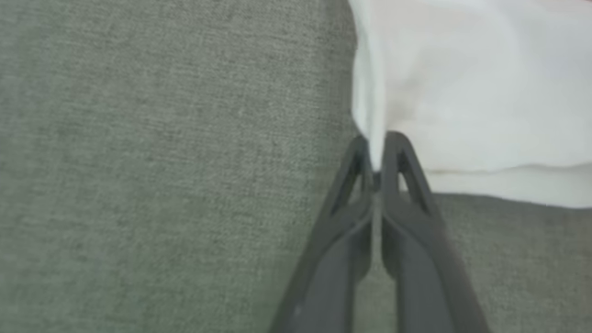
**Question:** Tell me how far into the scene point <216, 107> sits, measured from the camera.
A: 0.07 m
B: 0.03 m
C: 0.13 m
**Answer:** C

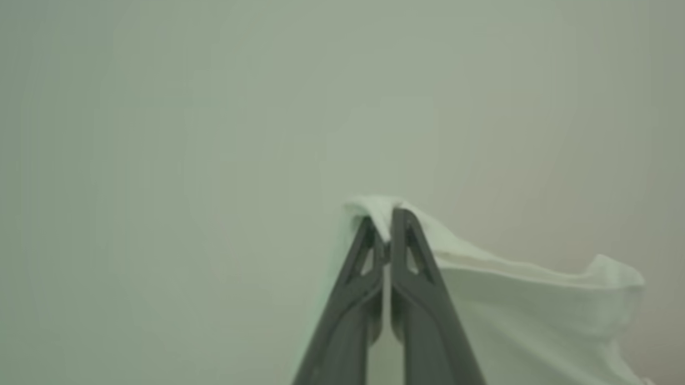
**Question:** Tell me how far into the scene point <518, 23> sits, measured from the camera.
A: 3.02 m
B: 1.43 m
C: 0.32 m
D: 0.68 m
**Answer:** C

